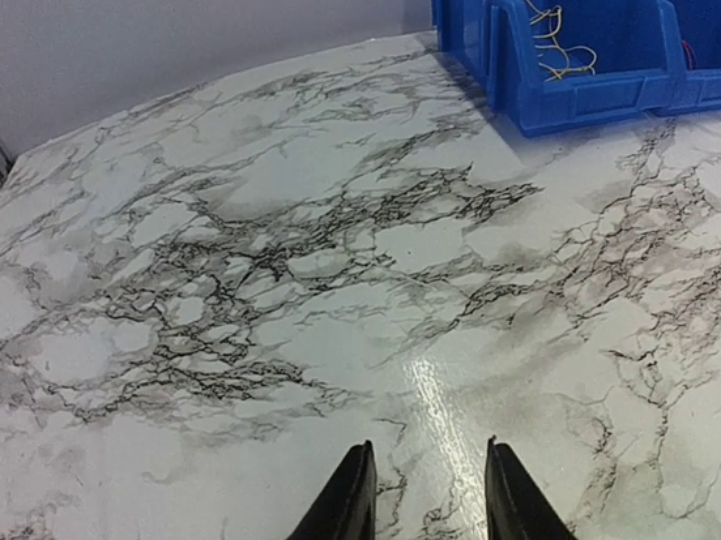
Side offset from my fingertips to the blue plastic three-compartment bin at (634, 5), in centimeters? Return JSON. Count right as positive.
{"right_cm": 18.5}

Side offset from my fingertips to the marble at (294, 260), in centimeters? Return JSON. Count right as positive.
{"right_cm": -8.6}

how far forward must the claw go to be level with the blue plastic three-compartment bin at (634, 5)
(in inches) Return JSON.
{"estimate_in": 12.7}

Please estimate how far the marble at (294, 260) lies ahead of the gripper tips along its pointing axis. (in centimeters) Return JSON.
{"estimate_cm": 18.1}

